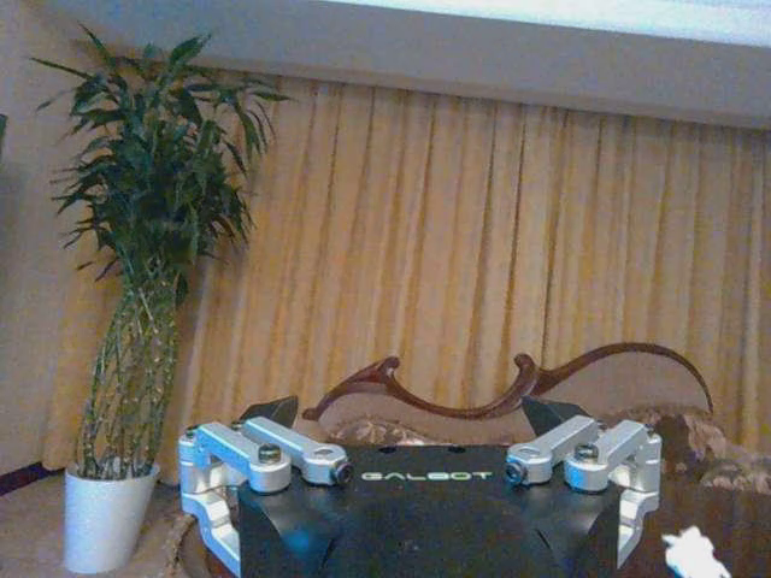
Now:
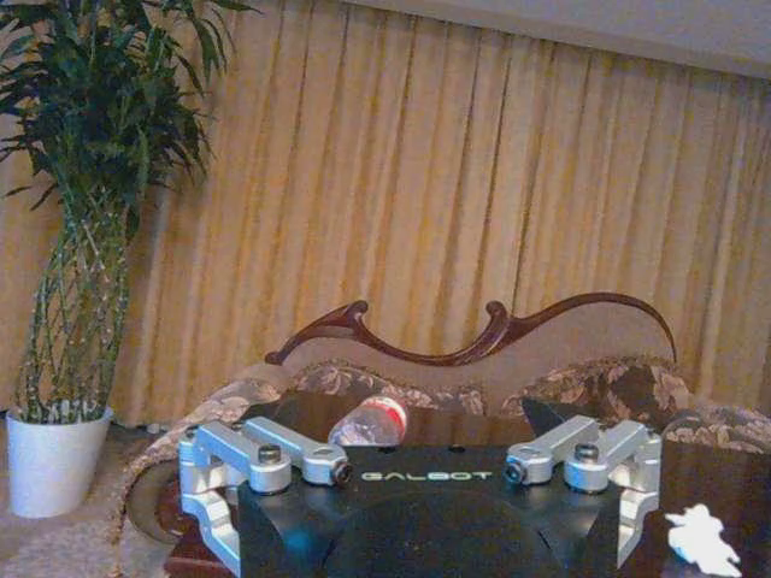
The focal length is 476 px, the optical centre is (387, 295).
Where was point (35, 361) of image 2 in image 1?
[92, 420]
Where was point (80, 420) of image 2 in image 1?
[129, 477]
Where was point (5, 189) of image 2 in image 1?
[74, 264]
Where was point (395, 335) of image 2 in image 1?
[427, 390]
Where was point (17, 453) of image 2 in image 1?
[73, 508]
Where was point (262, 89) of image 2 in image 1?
[297, 165]
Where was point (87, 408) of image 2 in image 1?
[137, 465]
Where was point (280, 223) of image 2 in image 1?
[314, 285]
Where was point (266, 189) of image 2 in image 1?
[302, 254]
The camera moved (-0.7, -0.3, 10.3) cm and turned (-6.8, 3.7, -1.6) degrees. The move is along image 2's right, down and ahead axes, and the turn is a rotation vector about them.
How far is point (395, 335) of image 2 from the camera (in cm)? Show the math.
Match in image 1: (427, 390)
Lens distortion: small
Corrected for the turn = (427, 390) rotated by (6.8, -3.7, 1.6) degrees = (394, 333)
Shift in y = 333 - 335 = -2 px, too small to triangulate
Depth by eye ≈ 246.5 cm
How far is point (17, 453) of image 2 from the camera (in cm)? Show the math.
Match in image 1: (73, 508)
Lens distortion: small
Corrected for the turn = (73, 508) rotated by (6.8, -3.7, 1.6) degrees = (37, 442)
Shift in x = 37 - 17 = 20 px
Pixels from centre = 37 - 387 = -350 px
Depth = (focal length × move right - pixels from centre × move ahead) / shift = (476 × (-0.7) - (-350) × 10.3) / 20 = (-333.2 - (-3605)) / 20 = 3271.8 / 20 = 163.6 cm
